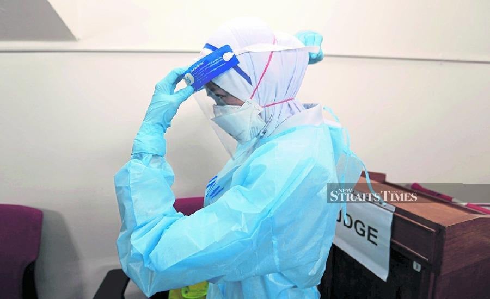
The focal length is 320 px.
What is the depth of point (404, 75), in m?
1.227
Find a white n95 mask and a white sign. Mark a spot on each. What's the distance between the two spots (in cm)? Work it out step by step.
White n95 mask: pixel (240, 120), depth ≈ 63.8 cm
White sign: pixel (367, 235), depth ≈ 83.7 cm
Offset in the image plane ≈ 43.0 cm
Depth offset = 83.7 − 63.8 = 19.9 cm
Distance = √(offset in the image plane² + depth offset²) = √(43.0² + 19.9²) = 47.4 cm
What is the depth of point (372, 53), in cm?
116.7
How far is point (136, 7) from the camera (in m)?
0.960
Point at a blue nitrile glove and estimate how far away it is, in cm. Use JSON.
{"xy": [160, 113], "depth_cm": 68.8}
